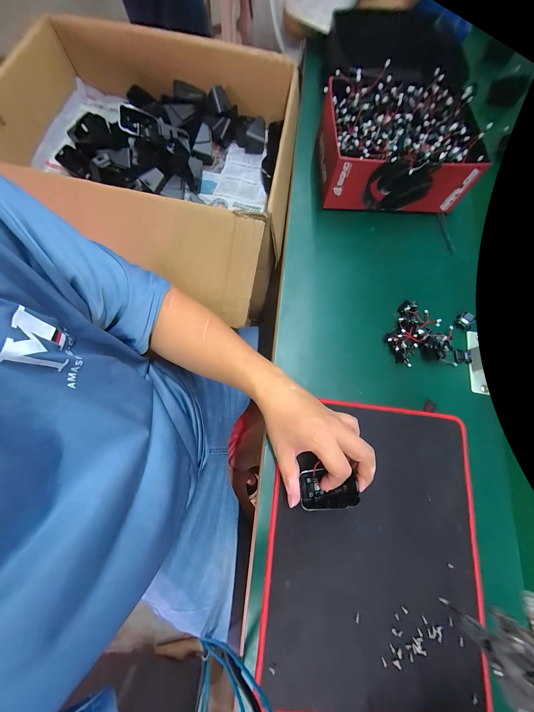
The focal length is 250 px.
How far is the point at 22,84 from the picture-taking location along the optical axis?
560mm

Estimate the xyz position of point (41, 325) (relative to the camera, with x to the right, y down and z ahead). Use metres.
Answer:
(-0.180, -0.024, 0.199)

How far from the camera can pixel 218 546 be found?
426 mm

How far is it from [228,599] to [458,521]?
0.376 metres

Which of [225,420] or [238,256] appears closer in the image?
[238,256]

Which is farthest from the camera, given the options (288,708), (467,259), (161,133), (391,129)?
(161,133)

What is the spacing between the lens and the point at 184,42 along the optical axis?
454 millimetres

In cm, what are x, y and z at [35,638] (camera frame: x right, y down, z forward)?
(-13.8, 16.7, 14.8)

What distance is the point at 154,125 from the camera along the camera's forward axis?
1.623 feet

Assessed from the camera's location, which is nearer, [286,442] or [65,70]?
[286,442]

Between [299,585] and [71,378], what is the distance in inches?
13.79

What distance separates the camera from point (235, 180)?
54.0 cm

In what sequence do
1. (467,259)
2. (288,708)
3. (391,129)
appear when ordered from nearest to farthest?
(288,708) < (391,129) < (467,259)

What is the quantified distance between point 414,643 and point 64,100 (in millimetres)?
1132

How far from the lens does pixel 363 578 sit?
312 millimetres

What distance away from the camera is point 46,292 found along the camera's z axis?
0.201 metres

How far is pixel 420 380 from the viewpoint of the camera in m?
0.377

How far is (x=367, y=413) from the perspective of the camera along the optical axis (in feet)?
1.195

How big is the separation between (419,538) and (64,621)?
1.204 ft

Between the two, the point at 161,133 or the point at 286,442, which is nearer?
the point at 286,442

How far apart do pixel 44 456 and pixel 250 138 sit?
64.9 centimetres

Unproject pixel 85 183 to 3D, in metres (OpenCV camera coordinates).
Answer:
(-0.265, -0.252, 0.365)

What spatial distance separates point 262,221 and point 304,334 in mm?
184
